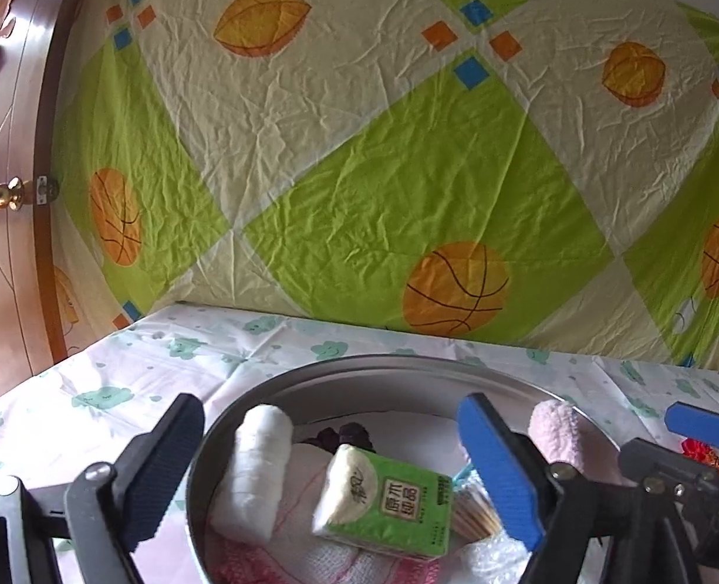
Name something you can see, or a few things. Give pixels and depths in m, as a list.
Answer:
- round metal tray (217, 445): 0.179 m
- white rolled towel (255, 472): 0.159 m
- green tissue pack (387, 504): 0.153 m
- counter (64, 387): 0.269 m

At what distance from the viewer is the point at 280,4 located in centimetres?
37.9

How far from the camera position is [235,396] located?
1.067 feet

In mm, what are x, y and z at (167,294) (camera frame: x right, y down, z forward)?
(-318, 3, 537)

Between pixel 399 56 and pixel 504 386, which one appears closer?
pixel 504 386

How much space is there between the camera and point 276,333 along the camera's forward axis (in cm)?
48.5

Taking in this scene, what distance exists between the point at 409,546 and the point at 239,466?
0.095 meters

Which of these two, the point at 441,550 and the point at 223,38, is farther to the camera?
the point at 223,38

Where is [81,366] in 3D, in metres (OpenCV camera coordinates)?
(-0.316, 0.085, 0.314)

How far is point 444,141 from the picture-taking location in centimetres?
41.6

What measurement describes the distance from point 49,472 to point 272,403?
0.192 meters

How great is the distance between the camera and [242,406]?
0.212 meters

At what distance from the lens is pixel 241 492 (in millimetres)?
148

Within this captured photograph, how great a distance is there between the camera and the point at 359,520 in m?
0.143

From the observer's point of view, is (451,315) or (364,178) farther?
(451,315)

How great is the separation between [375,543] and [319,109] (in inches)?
18.01

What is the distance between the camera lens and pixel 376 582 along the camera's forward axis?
134 mm

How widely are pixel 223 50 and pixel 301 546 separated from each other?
1.857 feet
